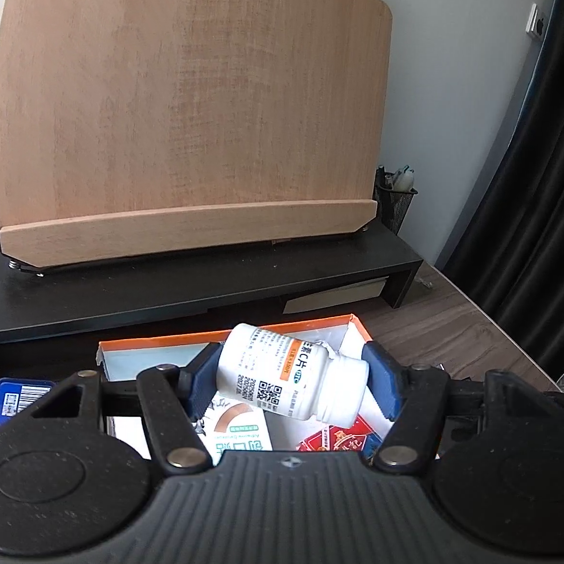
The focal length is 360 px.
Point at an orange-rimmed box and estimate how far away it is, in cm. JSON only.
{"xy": [123, 357], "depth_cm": 25.7}
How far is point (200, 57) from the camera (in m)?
0.26
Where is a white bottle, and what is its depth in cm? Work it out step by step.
Location: (267, 370)
Edges: (220, 356), (362, 398)
Span in the image = √((362 − 220)² + (398 − 356)²) = 148 px
Real span ≈ 5.5 cm
Distance from the camera = focal length × real span ÷ span in the image = 360 × 5.5 ÷ 148 = 13.4 cm
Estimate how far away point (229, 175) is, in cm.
31.6
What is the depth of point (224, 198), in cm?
32.2
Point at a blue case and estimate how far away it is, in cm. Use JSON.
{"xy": [13, 394], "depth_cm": 19.7}
